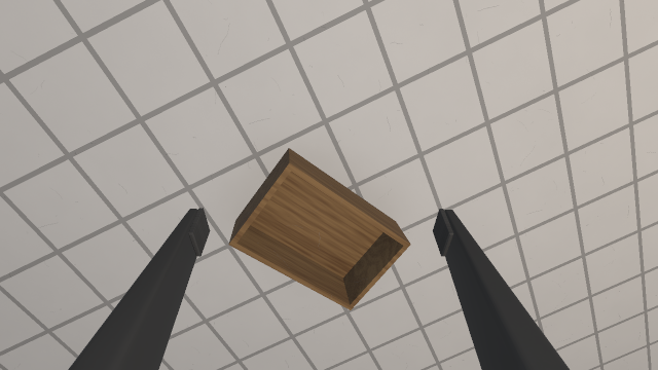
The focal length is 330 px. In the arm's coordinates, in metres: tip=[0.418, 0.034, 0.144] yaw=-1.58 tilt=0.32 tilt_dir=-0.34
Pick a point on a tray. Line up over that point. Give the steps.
Tray: at (318, 232)
Going straight down, the gripper lands at: (307, 152)
Offset right in the image: about 0.008 m
Offset up in the image: about -0.069 m
Image right, in the arm's axes = (cos(yaw), sin(yaw)) = (cos(-1.58), sin(-1.58)) = (-0.009, -1.000)
Image up, in the arm's axes = (-sin(yaw), cos(yaw)) = (1.000, -0.009)
Move = offset right * image right + offset up * image up = 0.008 * (-0.009, -1.000) + (-0.069) * (1.000, -0.009) = (-0.069, -0.007) m
New position = tip + move = (0.418, 0.034) + (-0.069, -0.007) = (0.349, 0.027) m
Length of the move = sqrt((-0.069)^2 + (-0.007)^2) = 0.069 m
Lined up before the move (within 0.02 m)? 0.069 >= 0.02, so no
